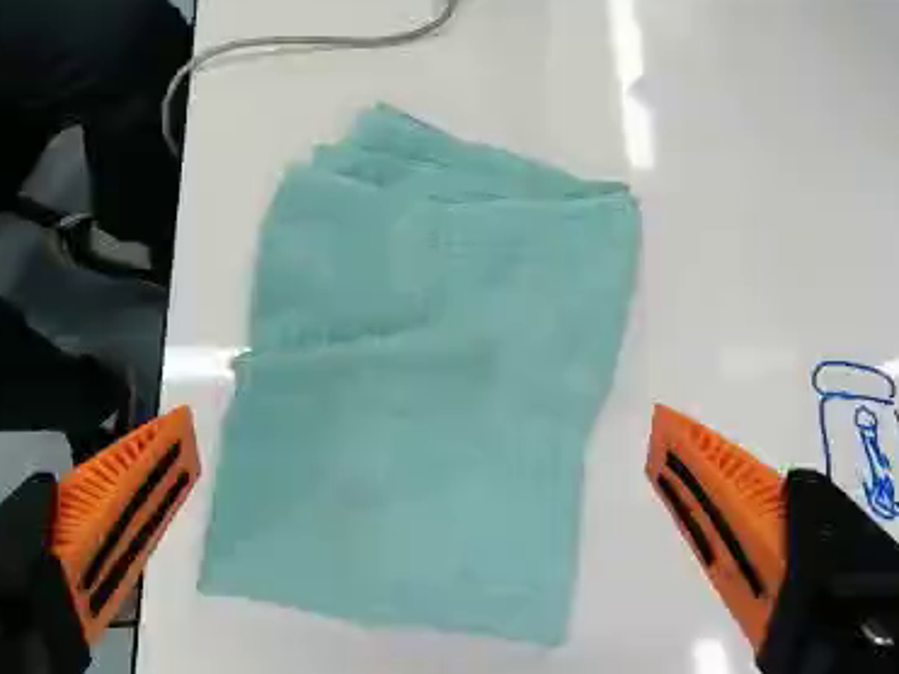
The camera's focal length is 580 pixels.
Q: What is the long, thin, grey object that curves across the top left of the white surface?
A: A cable
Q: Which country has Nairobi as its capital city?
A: Nairobi is the capital city of Kenya.
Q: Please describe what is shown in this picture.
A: A folded teal cloth lies on a glossy white table between two orange gripper fingers, with a grey cable above it and blue markings to the right.
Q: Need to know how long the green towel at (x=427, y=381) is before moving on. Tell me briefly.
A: Roughly 24.0 centimeters at its longest.
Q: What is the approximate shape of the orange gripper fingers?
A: Tapered, roughly triangular
